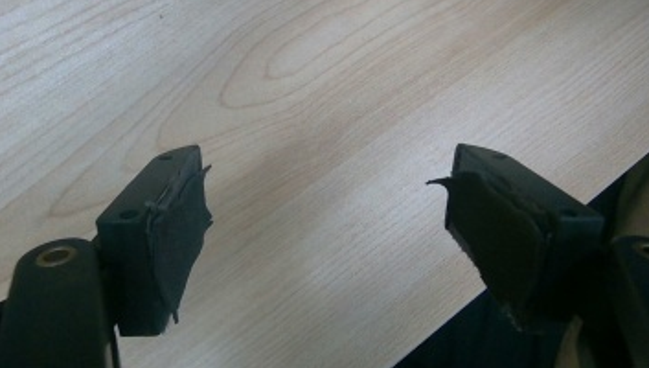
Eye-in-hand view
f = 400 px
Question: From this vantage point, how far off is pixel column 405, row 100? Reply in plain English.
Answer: The distance from the camera to pixel column 405, row 100 is 17.3 cm.

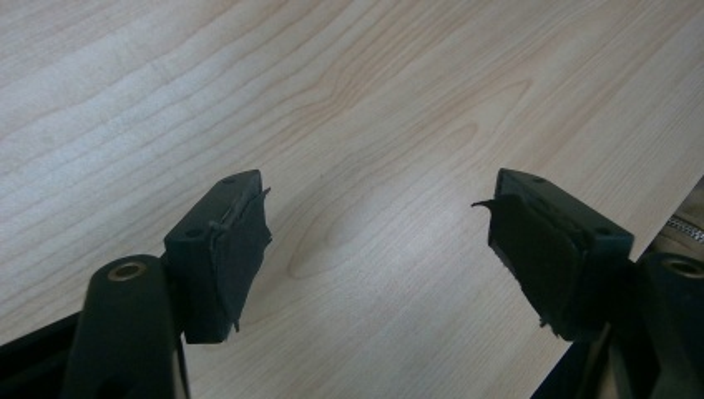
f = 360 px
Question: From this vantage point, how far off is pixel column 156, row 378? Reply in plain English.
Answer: The distance from the camera to pixel column 156, row 378 is 4.9 cm.

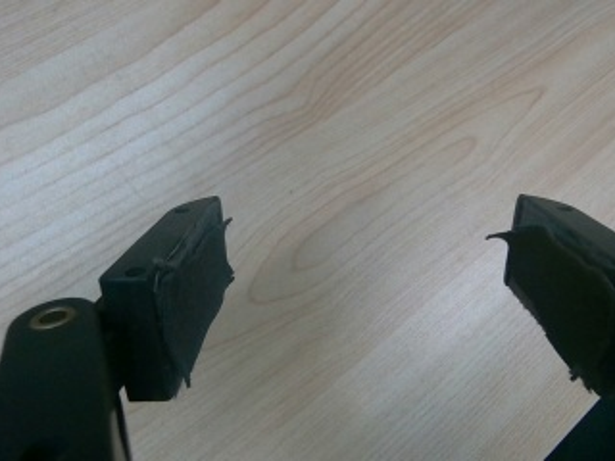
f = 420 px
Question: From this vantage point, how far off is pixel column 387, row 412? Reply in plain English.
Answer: The distance from the camera to pixel column 387, row 412 is 16.6 cm.

